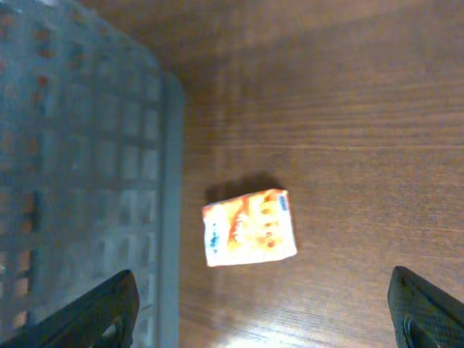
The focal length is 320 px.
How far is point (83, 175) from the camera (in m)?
0.218
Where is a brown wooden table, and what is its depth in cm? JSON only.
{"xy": [420, 126], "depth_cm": 21.1}
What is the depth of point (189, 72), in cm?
33.1
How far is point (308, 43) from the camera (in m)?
0.260
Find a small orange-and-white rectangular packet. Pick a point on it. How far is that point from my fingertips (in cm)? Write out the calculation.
Where the fingertips would meet: pixel (262, 285), depth ≈ 9.5 cm
Small orange-and-white rectangular packet: pixel (248, 229), depth ≈ 24.5 cm
Forward = object depth - fingertip depth = 24.5 - 9.5 = 15.0 cm
Right of the fingertips ≈ -1.2 cm
Down from the fingertips ≈ 0.9 cm
Straight-line distance = sqrt(forward^2 + right^2 + down^2) = sqrt(15.0^2 + (-1.2)^2 + 0.9^2) = 15.1 cm
